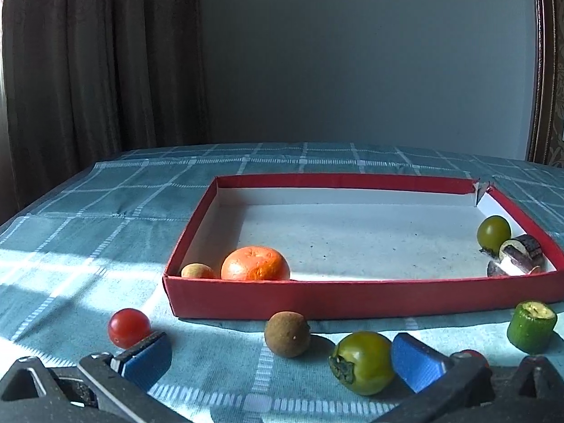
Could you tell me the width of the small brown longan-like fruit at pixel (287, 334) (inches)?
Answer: Approximately 1.0 inches.
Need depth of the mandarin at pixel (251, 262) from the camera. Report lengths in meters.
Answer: About 0.210 meters from the camera.
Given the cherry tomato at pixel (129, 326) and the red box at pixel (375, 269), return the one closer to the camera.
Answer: Should be the cherry tomato.
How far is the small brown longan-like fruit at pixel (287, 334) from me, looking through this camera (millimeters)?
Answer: Roughly 175 millimeters from the viewpoint.
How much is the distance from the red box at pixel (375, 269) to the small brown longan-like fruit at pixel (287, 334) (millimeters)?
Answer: My estimate is 111 millimeters.
